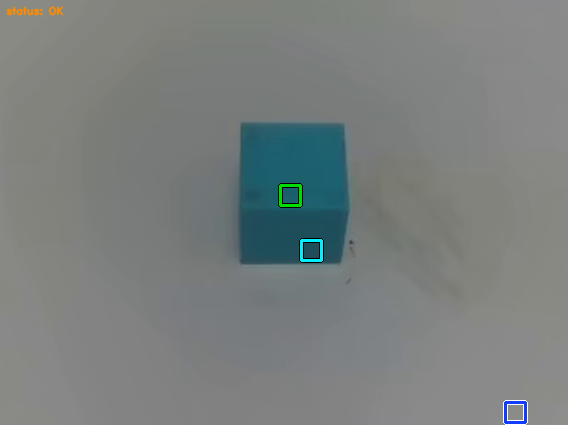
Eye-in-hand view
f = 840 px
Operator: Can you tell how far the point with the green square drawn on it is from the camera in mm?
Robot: 297
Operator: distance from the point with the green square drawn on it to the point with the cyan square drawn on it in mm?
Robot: 30
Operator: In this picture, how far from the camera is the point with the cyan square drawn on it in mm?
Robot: 317
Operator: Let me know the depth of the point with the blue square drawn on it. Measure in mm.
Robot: 298
